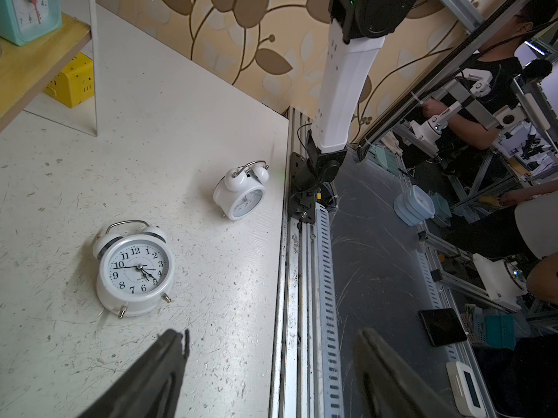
1. Determine if the teal clock is positioned left of the end effector.
Yes
2. Report the distance the teal clock lies ahead of the fingertips along the gripper's heading. Use centimeters. Leave out the unit.
19.3
3. To aim at the teal clock, must I shift up or down in what my camera sees?
up
